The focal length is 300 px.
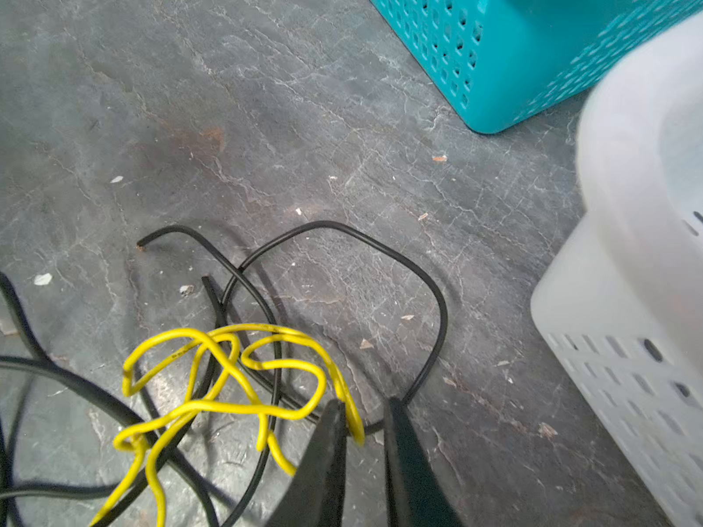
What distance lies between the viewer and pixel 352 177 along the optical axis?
0.173 m

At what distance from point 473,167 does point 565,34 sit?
7.5cm

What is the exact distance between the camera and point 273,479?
5.09 inches

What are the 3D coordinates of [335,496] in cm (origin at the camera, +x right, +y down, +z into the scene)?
(-0.4, 5.4, 7.5)

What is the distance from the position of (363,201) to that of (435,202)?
4.1cm

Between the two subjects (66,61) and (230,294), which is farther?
(66,61)

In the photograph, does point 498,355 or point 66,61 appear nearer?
point 498,355

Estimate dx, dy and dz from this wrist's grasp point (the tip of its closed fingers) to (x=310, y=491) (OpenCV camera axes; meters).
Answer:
(-0.011, -0.006, -0.037)

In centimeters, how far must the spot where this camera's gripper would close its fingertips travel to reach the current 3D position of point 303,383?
5.1

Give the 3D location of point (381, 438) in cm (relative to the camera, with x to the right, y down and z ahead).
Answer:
(1.4, 7.2, 13.2)

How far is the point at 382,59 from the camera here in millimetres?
201

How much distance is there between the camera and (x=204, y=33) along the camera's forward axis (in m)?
0.212

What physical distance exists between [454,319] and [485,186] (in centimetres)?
7.7

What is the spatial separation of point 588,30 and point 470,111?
6.3 centimetres

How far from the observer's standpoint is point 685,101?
0.058 m

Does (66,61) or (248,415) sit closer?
(248,415)

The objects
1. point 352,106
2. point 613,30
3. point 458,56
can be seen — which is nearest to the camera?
point 613,30

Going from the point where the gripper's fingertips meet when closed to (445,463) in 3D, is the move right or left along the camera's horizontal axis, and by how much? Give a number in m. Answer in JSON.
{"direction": "right", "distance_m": 0.037}

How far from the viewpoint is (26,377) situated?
0.144 metres

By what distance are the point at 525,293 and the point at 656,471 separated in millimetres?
74

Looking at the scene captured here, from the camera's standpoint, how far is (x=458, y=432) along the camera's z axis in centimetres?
13.2

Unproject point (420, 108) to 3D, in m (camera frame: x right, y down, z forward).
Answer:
(0.045, -0.095, 0.187)

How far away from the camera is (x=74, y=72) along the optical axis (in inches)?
7.95

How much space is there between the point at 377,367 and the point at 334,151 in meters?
0.119

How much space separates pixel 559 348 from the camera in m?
0.123

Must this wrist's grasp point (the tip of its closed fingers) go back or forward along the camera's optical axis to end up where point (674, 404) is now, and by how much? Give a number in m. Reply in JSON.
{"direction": "back", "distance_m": 0.026}

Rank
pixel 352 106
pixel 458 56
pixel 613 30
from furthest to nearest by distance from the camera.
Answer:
1. pixel 352 106
2. pixel 458 56
3. pixel 613 30
